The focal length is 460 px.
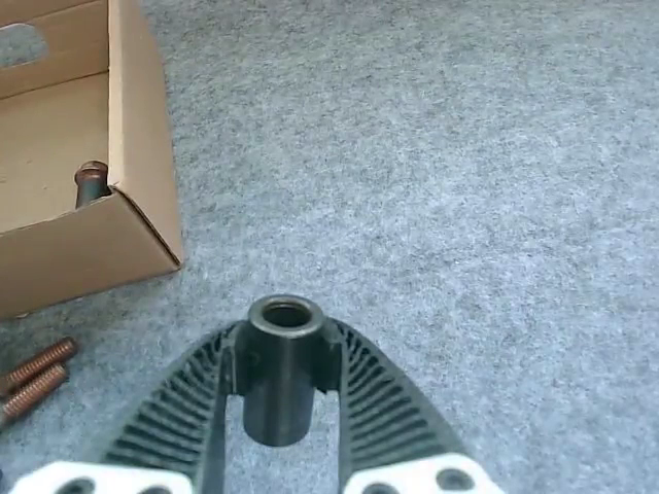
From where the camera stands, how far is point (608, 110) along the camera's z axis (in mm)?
258

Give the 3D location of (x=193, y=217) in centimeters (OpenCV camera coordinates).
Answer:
(-7.6, -1.6, 24.8)

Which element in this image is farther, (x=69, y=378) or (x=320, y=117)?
(x=320, y=117)

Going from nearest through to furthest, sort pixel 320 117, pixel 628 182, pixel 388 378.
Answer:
pixel 388 378 < pixel 628 182 < pixel 320 117

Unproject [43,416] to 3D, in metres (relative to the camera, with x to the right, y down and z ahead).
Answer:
(-0.126, 0.073, 0.201)

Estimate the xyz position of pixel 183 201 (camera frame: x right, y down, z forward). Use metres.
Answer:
(-0.083, -0.025, 0.254)

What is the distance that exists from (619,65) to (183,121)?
0.26 metres

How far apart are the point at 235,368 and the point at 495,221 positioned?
0.527 feet

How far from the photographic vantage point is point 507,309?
206 mm

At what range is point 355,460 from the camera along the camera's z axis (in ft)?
0.27

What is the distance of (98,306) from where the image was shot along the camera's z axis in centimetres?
22.5

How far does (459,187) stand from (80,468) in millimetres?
208

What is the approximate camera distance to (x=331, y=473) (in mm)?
179

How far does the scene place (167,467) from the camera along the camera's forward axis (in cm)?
7.9

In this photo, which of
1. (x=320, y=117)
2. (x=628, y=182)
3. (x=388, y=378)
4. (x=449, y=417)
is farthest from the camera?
(x=320, y=117)

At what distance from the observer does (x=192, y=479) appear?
77 millimetres

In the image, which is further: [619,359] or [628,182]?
[628,182]

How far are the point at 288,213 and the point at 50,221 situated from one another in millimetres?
106

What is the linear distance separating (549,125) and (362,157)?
0.10 meters

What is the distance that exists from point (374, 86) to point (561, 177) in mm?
121

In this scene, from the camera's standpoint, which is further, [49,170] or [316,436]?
[49,170]

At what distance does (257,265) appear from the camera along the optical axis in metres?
0.23

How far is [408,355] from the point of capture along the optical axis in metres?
0.20
